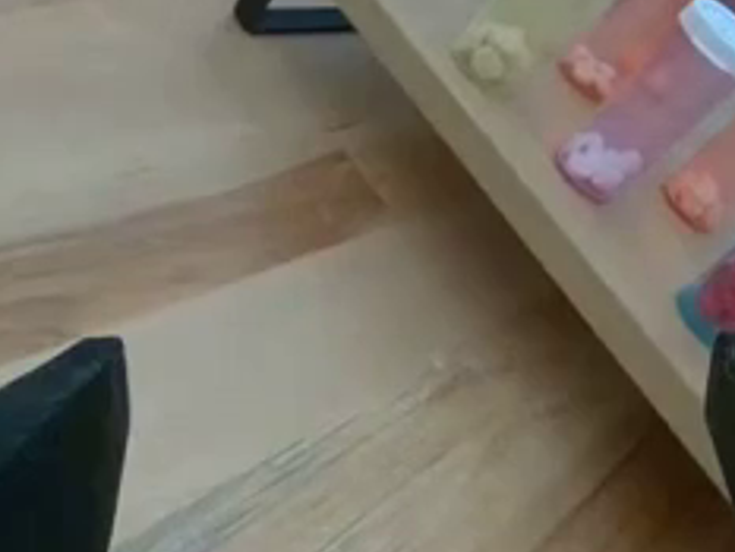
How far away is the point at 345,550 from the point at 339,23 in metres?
0.20

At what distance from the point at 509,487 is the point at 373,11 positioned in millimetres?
143

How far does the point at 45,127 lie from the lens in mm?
255

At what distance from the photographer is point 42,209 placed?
0.781ft

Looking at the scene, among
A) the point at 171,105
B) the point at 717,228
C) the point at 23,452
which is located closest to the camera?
the point at 23,452

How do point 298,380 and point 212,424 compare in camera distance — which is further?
point 298,380

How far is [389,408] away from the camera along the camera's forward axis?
26.6 centimetres

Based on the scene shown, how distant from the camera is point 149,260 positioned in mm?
249

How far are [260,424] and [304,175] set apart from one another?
92mm

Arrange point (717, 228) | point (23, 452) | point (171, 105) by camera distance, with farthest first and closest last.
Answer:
point (717, 228) → point (171, 105) → point (23, 452)

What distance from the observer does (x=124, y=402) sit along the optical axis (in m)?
0.11

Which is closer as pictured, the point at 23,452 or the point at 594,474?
the point at 23,452

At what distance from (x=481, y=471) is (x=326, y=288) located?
0.06 meters

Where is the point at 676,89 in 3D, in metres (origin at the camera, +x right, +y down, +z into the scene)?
(0.084, -0.051, 0.281)

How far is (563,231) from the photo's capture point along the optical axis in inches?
11.19

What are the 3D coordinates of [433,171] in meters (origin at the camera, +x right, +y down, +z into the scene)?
(0.022, -0.036, 0.346)

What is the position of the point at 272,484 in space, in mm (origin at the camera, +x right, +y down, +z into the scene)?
(-21, 46, 231)

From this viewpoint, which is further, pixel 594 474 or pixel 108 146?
pixel 594 474

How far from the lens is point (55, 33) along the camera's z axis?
277 millimetres

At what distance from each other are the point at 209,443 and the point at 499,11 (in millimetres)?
156

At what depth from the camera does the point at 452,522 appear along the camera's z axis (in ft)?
0.84

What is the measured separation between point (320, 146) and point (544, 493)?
12.2 centimetres

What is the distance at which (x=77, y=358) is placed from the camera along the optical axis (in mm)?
100
